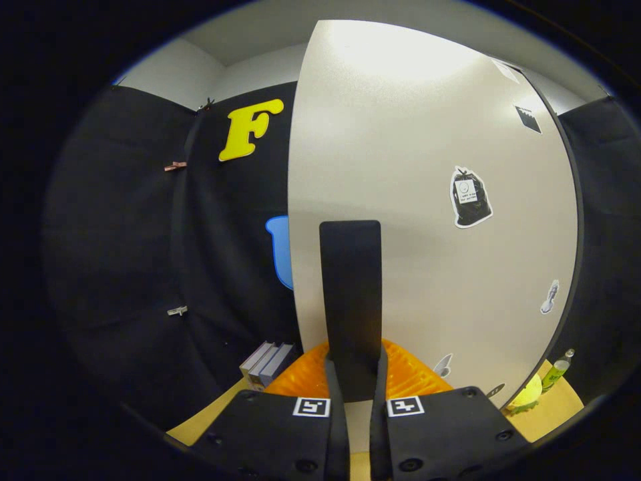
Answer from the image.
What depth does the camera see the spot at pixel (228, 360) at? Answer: 0.751 meters
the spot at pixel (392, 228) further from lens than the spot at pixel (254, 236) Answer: no
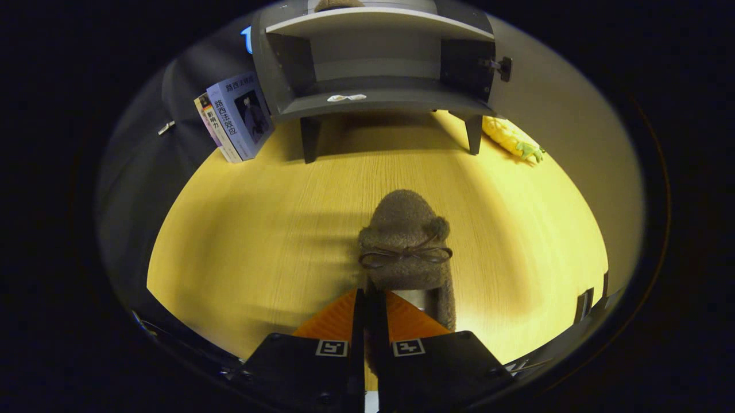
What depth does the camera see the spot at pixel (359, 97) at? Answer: 0.234 meters
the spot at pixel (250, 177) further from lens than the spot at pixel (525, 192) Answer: yes
